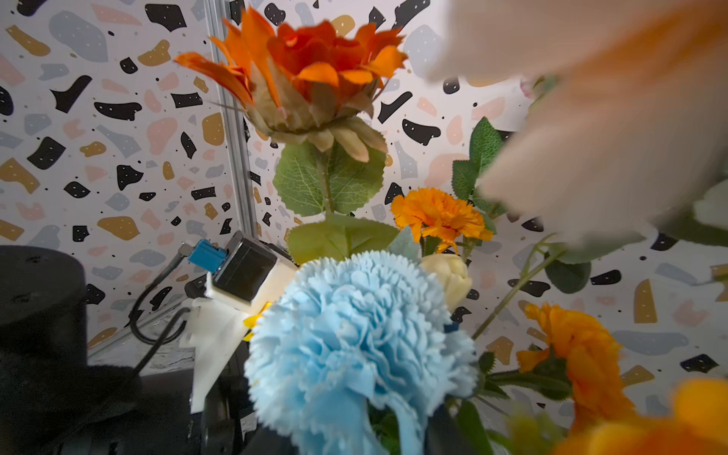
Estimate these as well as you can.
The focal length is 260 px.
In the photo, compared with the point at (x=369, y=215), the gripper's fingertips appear lower.
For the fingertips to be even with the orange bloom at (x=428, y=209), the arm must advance 10.2 centimetres.
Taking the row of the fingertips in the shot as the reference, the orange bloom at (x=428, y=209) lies above it.
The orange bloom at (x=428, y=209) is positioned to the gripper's right.
